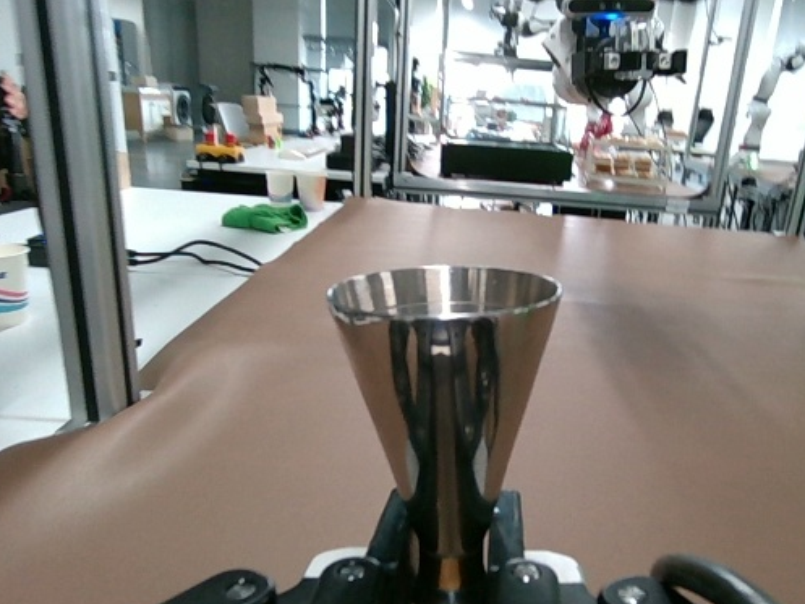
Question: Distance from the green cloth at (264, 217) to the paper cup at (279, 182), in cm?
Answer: 27.3 cm

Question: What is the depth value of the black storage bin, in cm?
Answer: 223.9 cm

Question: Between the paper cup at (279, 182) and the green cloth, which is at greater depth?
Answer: the paper cup

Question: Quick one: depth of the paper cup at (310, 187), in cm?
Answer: 150.9 cm

